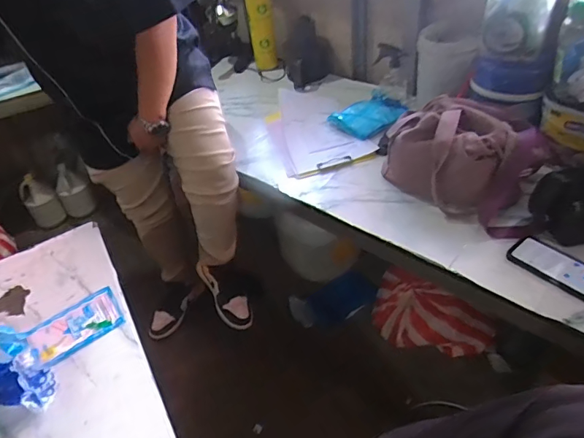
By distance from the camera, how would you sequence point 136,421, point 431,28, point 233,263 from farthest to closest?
point 233,263
point 431,28
point 136,421

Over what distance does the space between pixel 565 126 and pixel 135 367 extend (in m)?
1.13

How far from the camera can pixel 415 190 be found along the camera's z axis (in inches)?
42.17

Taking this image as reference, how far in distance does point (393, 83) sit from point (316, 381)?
3.589ft

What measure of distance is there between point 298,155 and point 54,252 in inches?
24.95

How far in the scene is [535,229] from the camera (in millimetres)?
1007

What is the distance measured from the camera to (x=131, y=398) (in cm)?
73.9

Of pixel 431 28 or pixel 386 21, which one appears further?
pixel 386 21

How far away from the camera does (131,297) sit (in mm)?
2248

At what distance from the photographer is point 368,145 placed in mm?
1249

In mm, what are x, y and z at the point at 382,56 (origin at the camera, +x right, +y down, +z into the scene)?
(314, -565, 1534)

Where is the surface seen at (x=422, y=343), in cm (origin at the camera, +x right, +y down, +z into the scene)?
(43.4, 41.5, 146.9)

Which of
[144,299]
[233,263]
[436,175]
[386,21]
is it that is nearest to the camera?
[436,175]

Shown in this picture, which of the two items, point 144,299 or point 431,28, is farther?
point 144,299

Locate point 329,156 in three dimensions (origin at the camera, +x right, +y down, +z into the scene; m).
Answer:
(0.101, -0.168, 1.188)

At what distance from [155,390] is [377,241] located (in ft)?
1.82

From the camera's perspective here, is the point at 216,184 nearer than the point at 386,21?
Yes

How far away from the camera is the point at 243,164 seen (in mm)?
1270

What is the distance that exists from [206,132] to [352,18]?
0.77 m

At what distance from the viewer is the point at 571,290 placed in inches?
32.35

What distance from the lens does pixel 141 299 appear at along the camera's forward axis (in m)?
2.25

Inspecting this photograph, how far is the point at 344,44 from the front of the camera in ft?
5.40

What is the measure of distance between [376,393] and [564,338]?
833 mm
